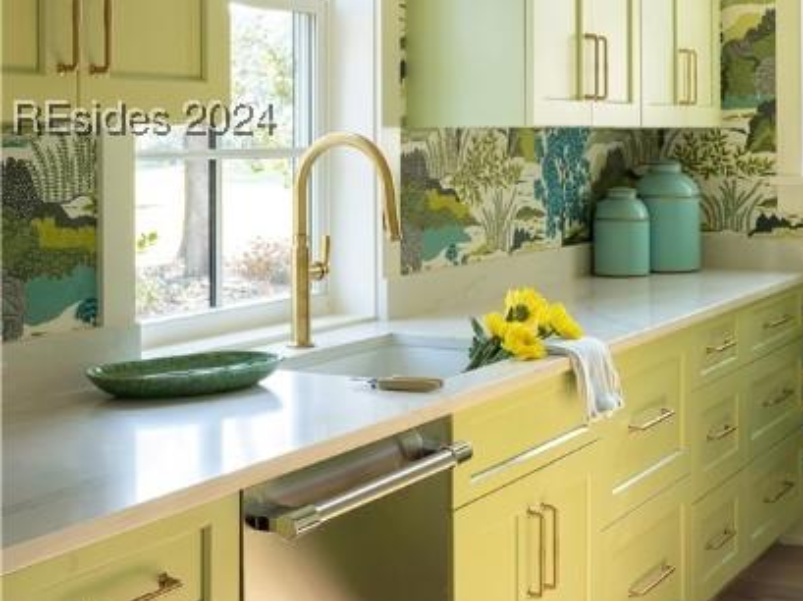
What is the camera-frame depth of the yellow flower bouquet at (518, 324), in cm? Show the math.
Edge pixels: (468, 351), (582, 333)
Physical size across the view ≈ 22.3 cm
Size in pixels = √((582 - 468)² + (351 - 333)²) = 115 px
Focal length ≈ 1420 px
Distance = focal length × physical size / size in pixels = 1420 × 22.3 / 115 = 275.4 cm
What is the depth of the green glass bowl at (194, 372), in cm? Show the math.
Edge pixels: (92, 384), (279, 363)
Physical size across the view ≈ 30.4 cm
Size in pixels = √((279 - 92)² + (384 - 363)²) = 188 px
Distance = focal length × physical size / size in pixels = 1420 × 30.4 / 188 = 229.6 cm
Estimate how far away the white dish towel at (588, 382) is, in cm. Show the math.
Edge pixels: (559, 338), (607, 417)
Physical size across the view ≈ 18.2 cm
Size in pixels = √((607 - 559)² + (417 - 338)²) = 92 px
Distance = focal length × physical size / size in pixels = 1420 × 18.2 / 92 = 280.9 cm
